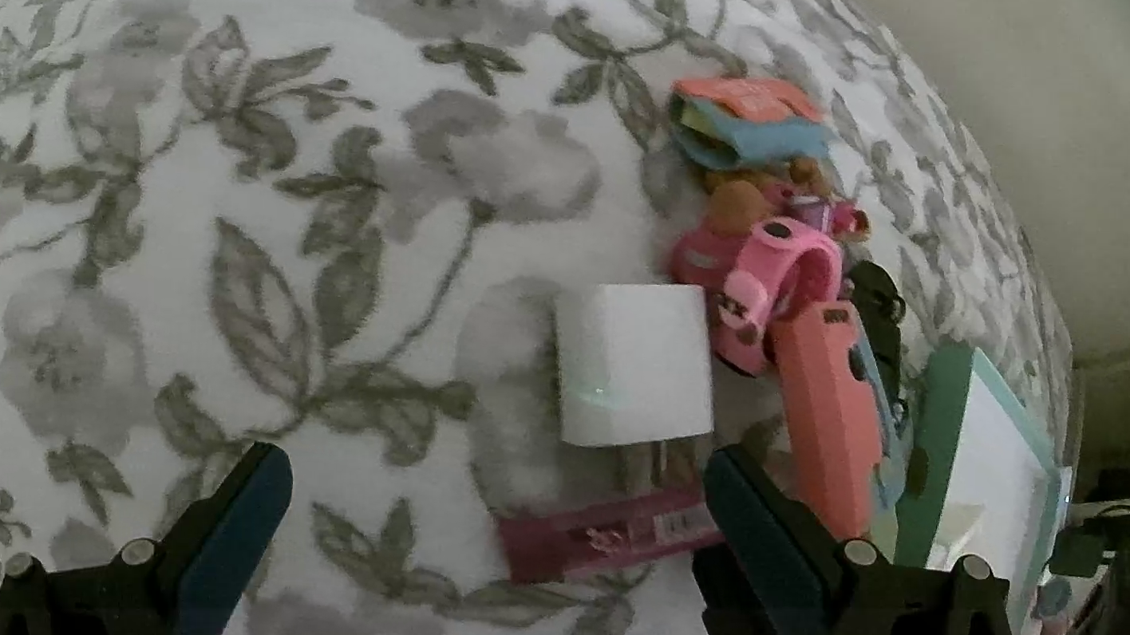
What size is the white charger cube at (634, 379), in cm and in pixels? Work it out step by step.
Physical span ≈ 4.2 cm
Edges: (630, 284), (638, 443)
Span in the image = √((638 - 630)² + (443 - 284)²) = 159 px
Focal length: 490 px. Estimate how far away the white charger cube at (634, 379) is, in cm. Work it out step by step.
Depth = focal length × physical span / span in the image = 490 × 4.2 / 159 = 12.9 cm
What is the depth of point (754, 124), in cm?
15.3
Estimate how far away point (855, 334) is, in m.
0.126
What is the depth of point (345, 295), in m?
0.139
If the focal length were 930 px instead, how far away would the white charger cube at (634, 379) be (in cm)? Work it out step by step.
Depth = focal length × physical span / span in the image = 930 × 4.2 / 159 = 24.6 cm
